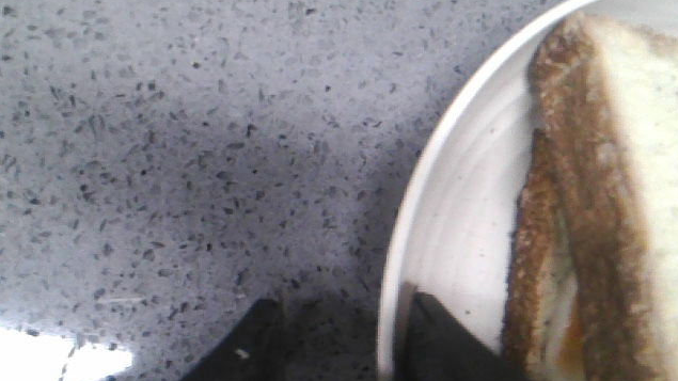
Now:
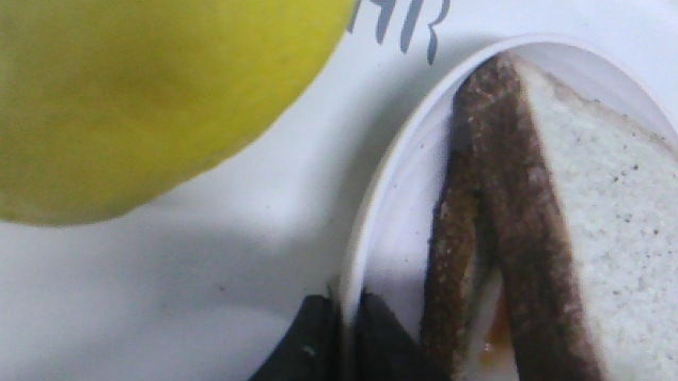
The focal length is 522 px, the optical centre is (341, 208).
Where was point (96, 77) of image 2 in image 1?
out of view
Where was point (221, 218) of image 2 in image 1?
out of view
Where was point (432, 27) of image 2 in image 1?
out of view
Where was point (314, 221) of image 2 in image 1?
out of view
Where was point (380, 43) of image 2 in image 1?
out of view
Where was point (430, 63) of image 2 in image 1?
out of view
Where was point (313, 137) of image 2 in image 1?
out of view
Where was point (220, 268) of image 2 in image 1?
out of view
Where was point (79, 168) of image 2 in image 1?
out of view
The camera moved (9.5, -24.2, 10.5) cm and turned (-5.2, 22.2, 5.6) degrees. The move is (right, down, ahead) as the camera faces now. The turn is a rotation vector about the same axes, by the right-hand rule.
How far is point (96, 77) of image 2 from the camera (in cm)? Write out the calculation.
Same point in image 1: out of view, so can't triangulate
Depth ≈ 6.7 cm
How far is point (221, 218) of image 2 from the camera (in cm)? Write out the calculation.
Same point in image 1: out of view, so can't triangulate
Depth ≈ 13.0 cm
